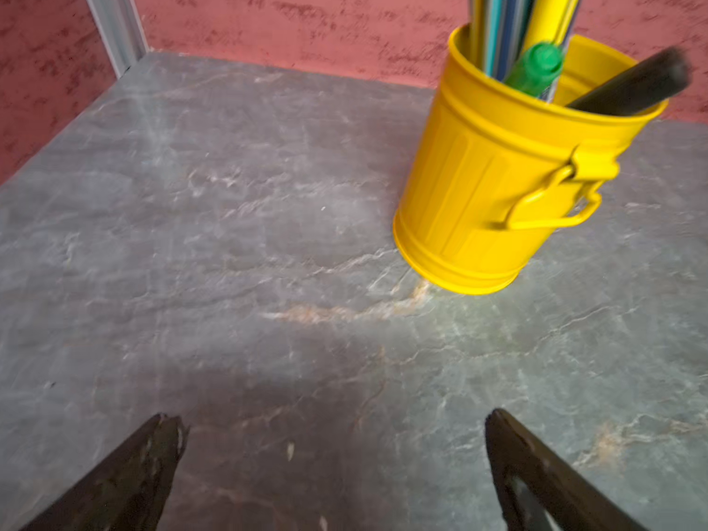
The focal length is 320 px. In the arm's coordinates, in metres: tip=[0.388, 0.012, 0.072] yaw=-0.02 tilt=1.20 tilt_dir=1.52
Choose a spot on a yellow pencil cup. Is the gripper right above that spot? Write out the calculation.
Yellow pencil cup: at (490, 188)
Spot straight below the gripper: (318, 466)
Gap right in the image ~ 0.074 m
Gap up in the image ~ 0.092 m
Image right, in the arm's axes = (cos(yaw), sin(yaw)) = (cos(-0.02), sin(-0.02)) = (1.000, -0.020)
Image up, in the arm's axes = (-sin(yaw), cos(yaw)) = (0.020, 1.000)
Move = gap right * image right + gap up * image up = 0.074 * (1.000, -0.020) + 0.092 * (0.020, 1.000) = (0.076, 0.091) m
New position = tip + move = (0.388, 0.012) + (0.076, 0.091) = (0.464, 0.103) m
Distance to move = sqrt(0.076**2 + 0.091**2) = 0.119 m
Lined up (within 0.02 m)? 0.119 >= 0.02, so no
